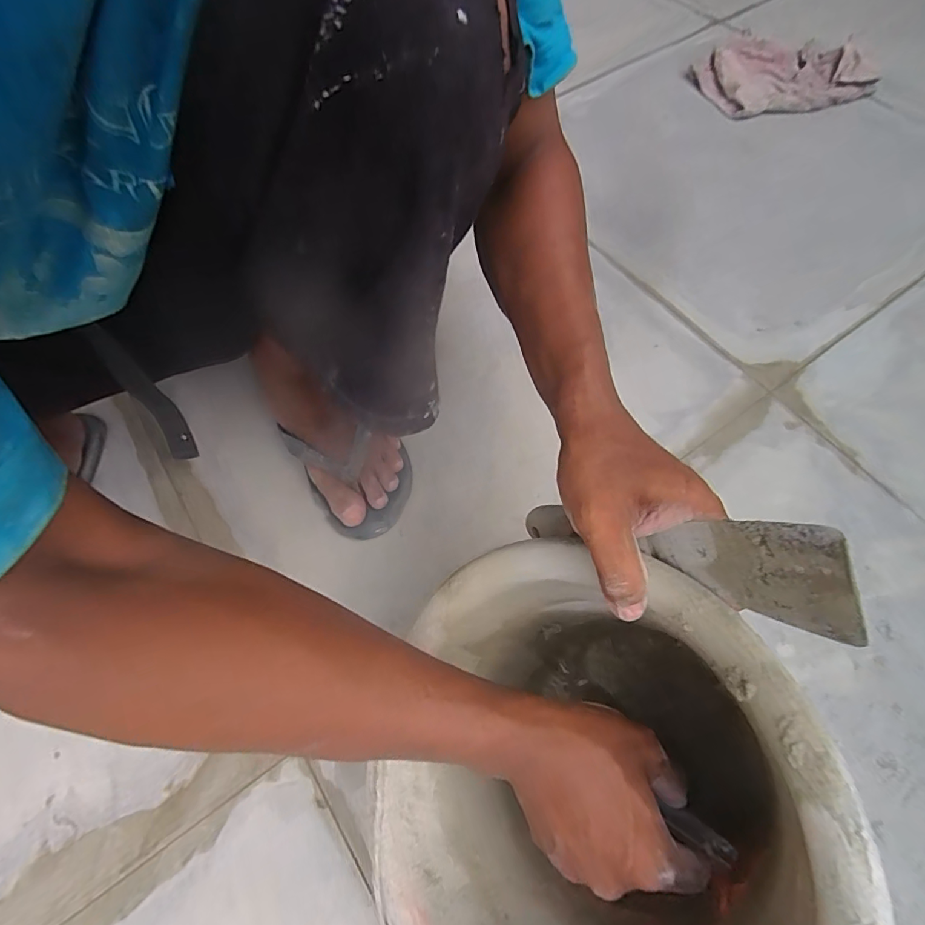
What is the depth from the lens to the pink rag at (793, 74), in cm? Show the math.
Edges: (690, 82), (868, 63)
Actual size across the line of sight ≈ 28.8 cm
Apparent size = √((868 - 690)² + (82 - 63)²) = 179 px
Focal length ≈ 470 px
Depth = focal length × actual size / apparent size = 470 × 28.8 / 179 = 75.6 cm
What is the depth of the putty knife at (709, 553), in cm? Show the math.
Edges: (526, 516), (865, 625)
Actual size across the line of sight ≈ 17.8 cm
Apparent size = √((865 - 526)² + (625 - 516)²) = 356 px
Depth = focal length × actual size / apparent size = 470 × 17.8 / 356 = 23.5 cm
